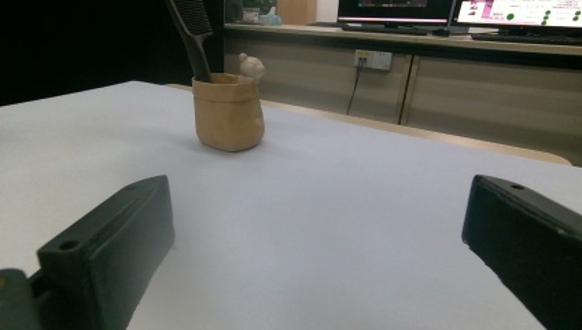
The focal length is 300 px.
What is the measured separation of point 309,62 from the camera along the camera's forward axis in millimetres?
1539

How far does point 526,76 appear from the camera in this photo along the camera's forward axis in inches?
47.01

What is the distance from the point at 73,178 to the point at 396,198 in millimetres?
310

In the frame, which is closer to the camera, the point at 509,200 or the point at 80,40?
the point at 509,200

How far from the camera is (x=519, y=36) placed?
1.340m

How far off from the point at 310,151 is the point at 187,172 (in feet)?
0.467

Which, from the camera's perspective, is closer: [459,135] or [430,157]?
[430,157]

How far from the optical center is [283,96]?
168.8 centimetres

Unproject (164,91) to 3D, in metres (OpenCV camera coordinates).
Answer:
(-0.250, -0.145, 0.589)

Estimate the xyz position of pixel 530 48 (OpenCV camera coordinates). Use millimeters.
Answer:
(894, -431, 1104)

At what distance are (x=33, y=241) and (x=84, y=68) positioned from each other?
1.019 m

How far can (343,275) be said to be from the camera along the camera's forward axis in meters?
0.191

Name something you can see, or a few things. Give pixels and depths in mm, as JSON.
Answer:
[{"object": "holder", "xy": [227, 112], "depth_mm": 327}]

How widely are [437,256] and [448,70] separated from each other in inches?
52.88

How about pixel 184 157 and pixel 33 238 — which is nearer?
pixel 33 238

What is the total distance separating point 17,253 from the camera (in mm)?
200

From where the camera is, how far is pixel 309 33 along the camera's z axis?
140.9cm

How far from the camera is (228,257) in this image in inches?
7.96
